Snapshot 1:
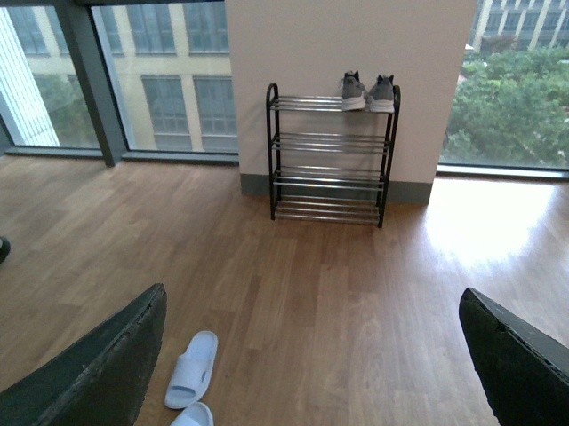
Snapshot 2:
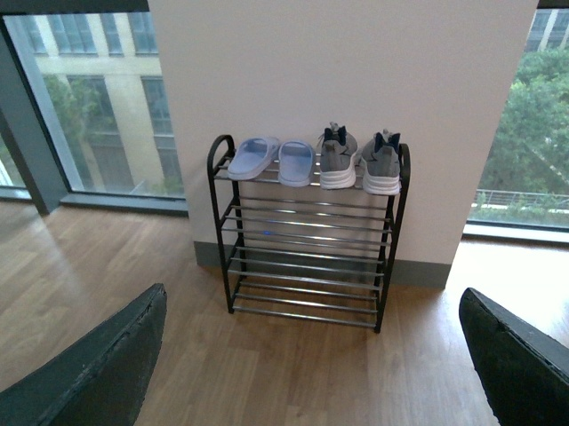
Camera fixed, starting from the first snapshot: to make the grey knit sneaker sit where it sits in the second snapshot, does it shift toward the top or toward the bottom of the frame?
toward the bottom
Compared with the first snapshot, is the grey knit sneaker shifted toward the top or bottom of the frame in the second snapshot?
bottom
